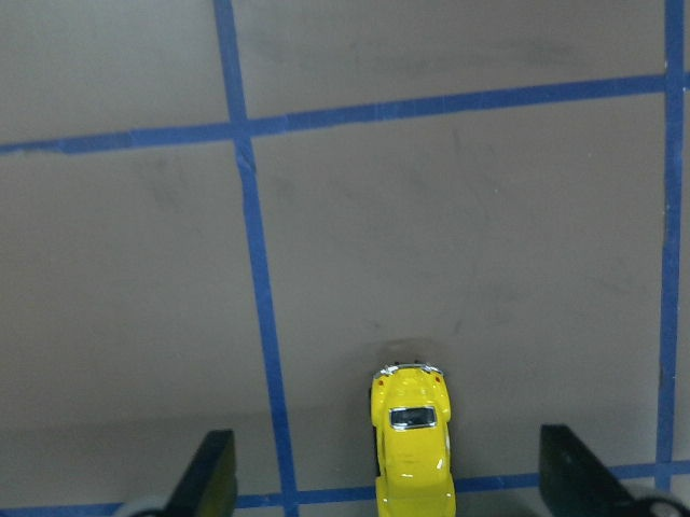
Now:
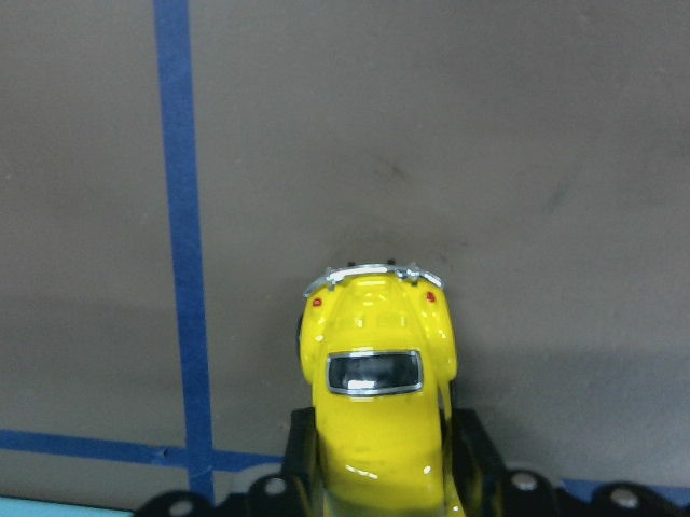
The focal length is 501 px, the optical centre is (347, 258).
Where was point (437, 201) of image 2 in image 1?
[400, 338]
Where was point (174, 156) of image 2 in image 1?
[265, 334]
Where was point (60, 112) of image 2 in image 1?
[205, 320]
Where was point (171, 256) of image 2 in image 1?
[266, 384]
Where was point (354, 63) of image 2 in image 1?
[349, 280]
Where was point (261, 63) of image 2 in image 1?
[305, 286]
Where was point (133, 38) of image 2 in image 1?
[241, 282]
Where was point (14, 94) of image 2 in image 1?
[181, 314]
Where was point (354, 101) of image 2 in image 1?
[352, 297]
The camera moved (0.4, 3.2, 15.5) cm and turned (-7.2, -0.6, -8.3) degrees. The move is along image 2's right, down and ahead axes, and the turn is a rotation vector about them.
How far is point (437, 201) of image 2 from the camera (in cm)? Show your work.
Match in image 1: (400, 338)
Lens distortion: small
Without the rotation = (400, 338) rotated by (7.2, 0.6, 8.3) degrees = (397, 282)
Parallax in y = 282 − 201 = 81 px
Pixels from centre = 282 − 258 = 24 px
Depth = (focal length × move down − pixels from centre × move ahead) / parallax = (501 × 3.2 − 24 × 15.5) / 81 = (1603.2 − 372) / 81 = 1231.2 / 81 = 15.2 cm
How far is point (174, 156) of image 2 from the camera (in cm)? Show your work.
Match in image 1: (265, 334)
Lens distortion: small
Without the rotation = (265, 334) rotated by (7.2, 0.6, 8.3) degrees = (266, 259)
Parallax in y = 259 − 156 = 103 px
Pixels from centre = 259 − 258 = 1 px
Depth = (focal length × move down − pixels from centre × move ahead) / parallax = (501 × 3.2 − 1 × 15.5) / 103 = (1603.2 − 15.5) / 103 = 1587.7 / 103 = 15.4 cm
